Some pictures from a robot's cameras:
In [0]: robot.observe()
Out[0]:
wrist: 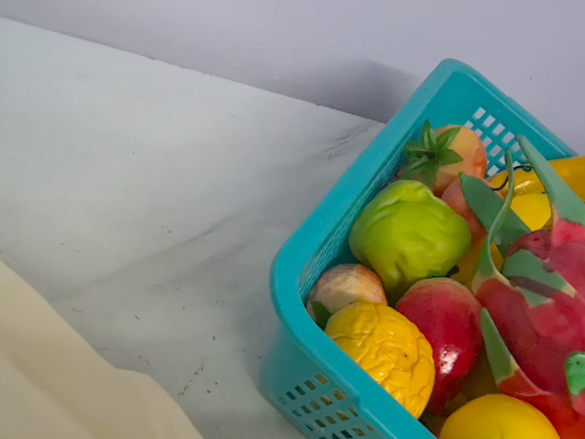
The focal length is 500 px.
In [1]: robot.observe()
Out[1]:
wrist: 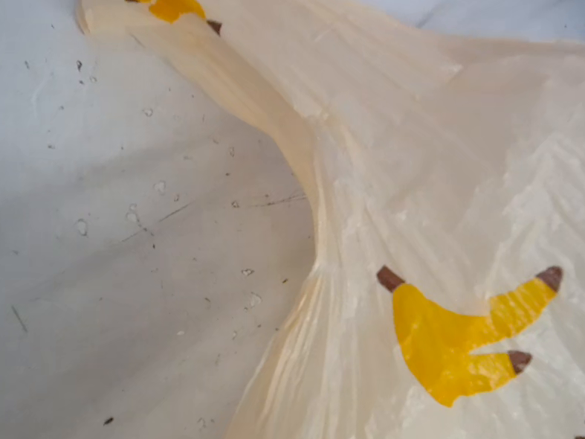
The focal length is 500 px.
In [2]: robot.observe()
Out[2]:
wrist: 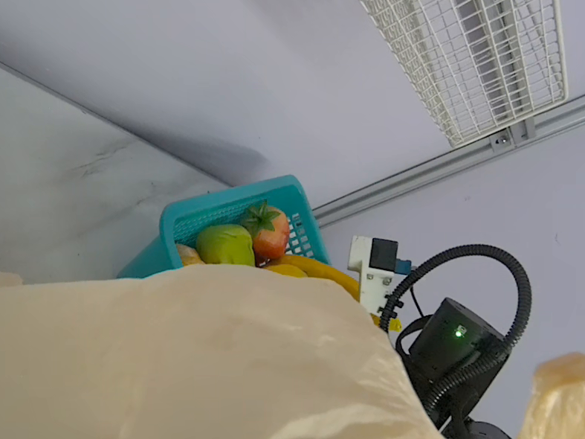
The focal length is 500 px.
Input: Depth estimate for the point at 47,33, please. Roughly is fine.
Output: 17 inches
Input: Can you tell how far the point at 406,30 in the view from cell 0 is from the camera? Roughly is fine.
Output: 20 inches
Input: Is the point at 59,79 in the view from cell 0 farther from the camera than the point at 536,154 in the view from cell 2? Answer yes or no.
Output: no
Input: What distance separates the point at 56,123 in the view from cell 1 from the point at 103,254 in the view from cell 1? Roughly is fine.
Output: 2 inches
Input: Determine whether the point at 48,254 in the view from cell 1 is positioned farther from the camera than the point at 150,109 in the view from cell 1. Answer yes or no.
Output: no
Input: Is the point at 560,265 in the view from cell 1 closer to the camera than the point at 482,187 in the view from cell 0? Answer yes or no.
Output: yes
